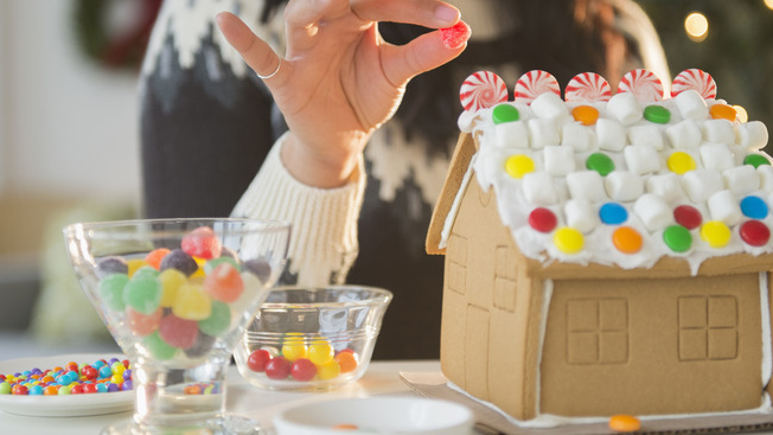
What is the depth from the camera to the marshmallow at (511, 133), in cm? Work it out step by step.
Edge pixels: (494, 137), (528, 137)
Actual span across the line of sight ≈ 2.3 cm
Span in the image = 528 - 494 = 34 px
Focal length ≈ 950 px
Distance = focal length × actual span / span in the image = 950 × 2.3 / 34 = 64.3 cm
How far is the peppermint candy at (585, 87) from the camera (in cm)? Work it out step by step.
Edge pixels: (565, 89), (611, 89)
Actual span across the line of sight ≈ 3.4 cm
Span in the image = 611 - 565 = 46 px
Distance = focal length × actual span / span in the image = 950 × 3.4 / 46 = 70.2 cm
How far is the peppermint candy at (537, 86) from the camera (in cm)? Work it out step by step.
Edge pixels: (513, 91), (558, 83)
Actual span across the line of sight ≈ 3.3 cm
Span in the image = √((558 - 513)² + (91 - 83)²) = 46 px
Distance = focal length × actual span / span in the image = 950 × 3.3 / 46 = 68.2 cm
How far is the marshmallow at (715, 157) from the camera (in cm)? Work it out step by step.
Edge pixels: (700, 157), (733, 157)
Actual span across the line of sight ≈ 2.3 cm
Span in the image = 733 - 700 = 33 px
Distance = focal length × actual span / span in the image = 950 × 2.3 / 33 = 66.2 cm
